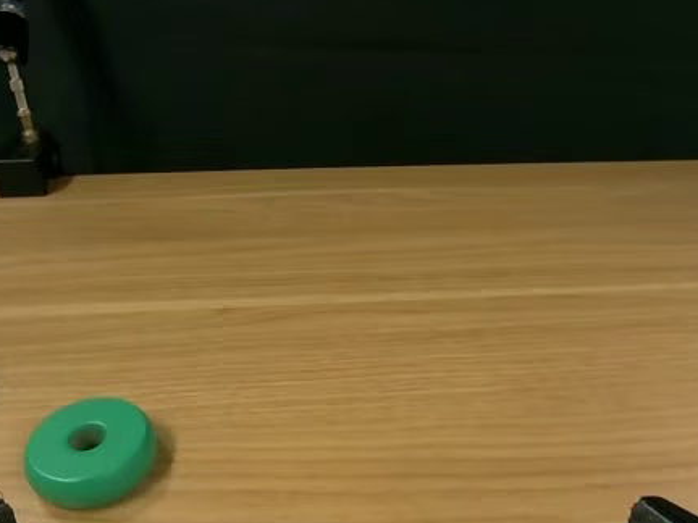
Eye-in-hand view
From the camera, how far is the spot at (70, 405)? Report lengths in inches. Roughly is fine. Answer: 12 in.
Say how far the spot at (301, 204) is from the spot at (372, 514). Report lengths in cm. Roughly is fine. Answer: 32 cm.
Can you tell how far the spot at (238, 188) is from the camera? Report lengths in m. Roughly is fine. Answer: 0.57 m.
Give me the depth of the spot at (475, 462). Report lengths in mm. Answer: 295 mm.
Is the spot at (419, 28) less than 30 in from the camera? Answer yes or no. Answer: Yes.
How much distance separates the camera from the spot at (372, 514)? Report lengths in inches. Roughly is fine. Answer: 11 in.
